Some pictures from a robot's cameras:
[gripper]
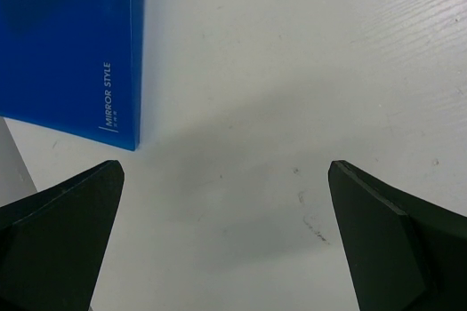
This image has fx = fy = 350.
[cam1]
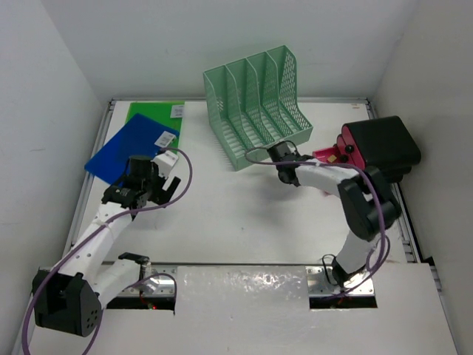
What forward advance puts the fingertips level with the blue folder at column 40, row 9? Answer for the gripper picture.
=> ~0.19 meters
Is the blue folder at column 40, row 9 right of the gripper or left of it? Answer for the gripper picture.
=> left
